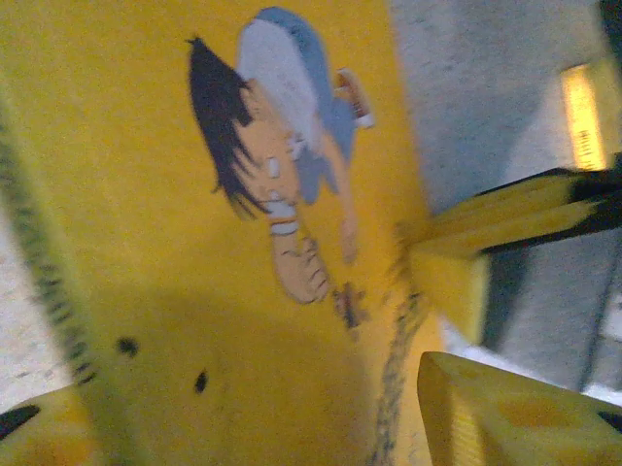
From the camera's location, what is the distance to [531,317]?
117mm

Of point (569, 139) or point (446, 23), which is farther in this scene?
point (569, 139)

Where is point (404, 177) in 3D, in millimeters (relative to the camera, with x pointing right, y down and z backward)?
(39, -23, -158)

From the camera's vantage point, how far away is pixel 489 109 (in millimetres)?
199

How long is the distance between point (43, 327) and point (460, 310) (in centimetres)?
12.8

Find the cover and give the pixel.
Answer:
(243, 194)

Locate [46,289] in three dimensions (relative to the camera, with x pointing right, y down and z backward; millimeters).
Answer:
(-74, 16, -105)

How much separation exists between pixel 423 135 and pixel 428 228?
0.147 feet

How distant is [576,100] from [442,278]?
0.184 meters

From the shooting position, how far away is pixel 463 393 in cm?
6.8

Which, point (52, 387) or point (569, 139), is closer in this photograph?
point (52, 387)

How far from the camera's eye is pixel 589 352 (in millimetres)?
115

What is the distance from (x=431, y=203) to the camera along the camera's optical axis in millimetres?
178

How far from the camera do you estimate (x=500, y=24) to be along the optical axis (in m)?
0.203

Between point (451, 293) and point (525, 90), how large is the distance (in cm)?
15.2

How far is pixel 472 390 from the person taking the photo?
0.069 metres

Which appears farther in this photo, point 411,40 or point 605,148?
point 605,148

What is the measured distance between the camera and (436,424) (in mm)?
80
